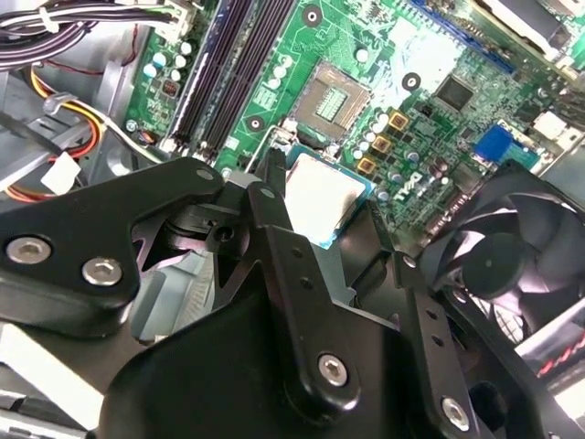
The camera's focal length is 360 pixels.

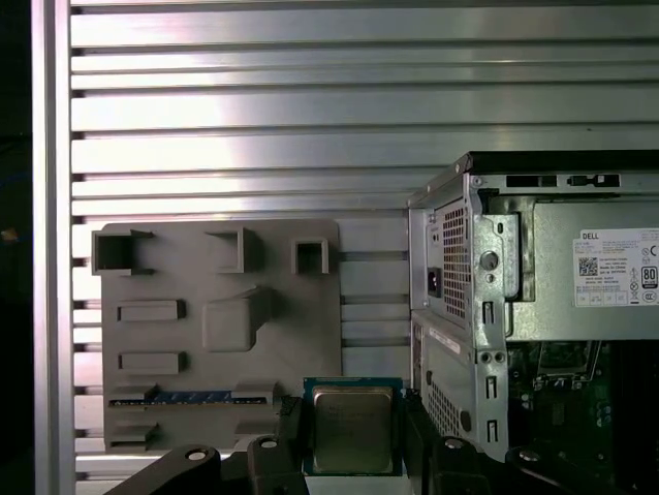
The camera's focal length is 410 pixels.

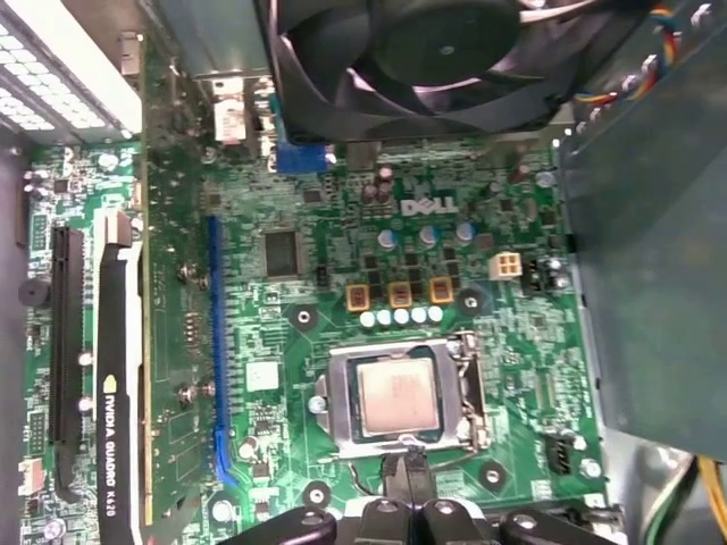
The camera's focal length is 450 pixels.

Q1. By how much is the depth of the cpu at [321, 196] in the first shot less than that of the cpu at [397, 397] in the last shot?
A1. 4.2cm

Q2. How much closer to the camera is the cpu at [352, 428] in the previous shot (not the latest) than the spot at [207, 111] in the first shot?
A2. 9.2cm

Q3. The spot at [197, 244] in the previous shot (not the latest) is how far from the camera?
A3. about 37.6cm

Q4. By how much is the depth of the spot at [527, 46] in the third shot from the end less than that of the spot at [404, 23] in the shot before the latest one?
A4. 23.5cm

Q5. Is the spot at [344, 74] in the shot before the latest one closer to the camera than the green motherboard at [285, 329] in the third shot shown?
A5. no

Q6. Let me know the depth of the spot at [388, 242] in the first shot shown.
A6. about 12.9cm

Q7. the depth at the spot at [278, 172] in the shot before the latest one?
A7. about 38.6cm

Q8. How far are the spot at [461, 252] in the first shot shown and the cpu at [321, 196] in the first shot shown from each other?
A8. about 11.8cm

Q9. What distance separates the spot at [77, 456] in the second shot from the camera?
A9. about 37.6cm

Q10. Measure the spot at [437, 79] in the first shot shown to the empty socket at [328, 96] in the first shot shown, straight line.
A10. about 7.0cm

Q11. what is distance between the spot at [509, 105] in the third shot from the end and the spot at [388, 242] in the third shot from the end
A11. about 17.6cm

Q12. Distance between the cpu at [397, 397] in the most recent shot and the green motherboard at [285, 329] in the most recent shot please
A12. about 5.6cm

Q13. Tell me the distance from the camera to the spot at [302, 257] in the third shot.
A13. about 20.2cm

